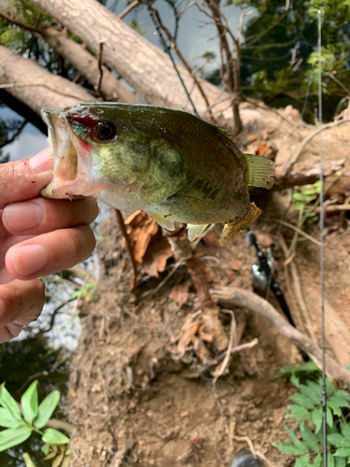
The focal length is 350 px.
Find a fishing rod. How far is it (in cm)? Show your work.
Location: (321, 237)
Edges: (317, 13), (325, 465)
Apparent size = sqrt((325 - 317)^2 + (465 - 13)^2) = 452 px
Actual size: about 76.0 cm
Distance = focal length * actual size / apparent size = 350 * 76.0 / 452 = 58.8 cm
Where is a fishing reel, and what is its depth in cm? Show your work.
Location: (261, 264)
Edges: (252, 231), (265, 290)
Apparent size = sqrt((265 - 252)^2 + (290 - 231)^2) = 60 px
Actual size: about 13.4 cm
Distance = focal length * actual size / apparent size = 350 * 13.4 / 60 = 78.2 cm
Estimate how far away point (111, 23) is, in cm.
96.5
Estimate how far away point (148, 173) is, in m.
0.286
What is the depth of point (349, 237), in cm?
88.0
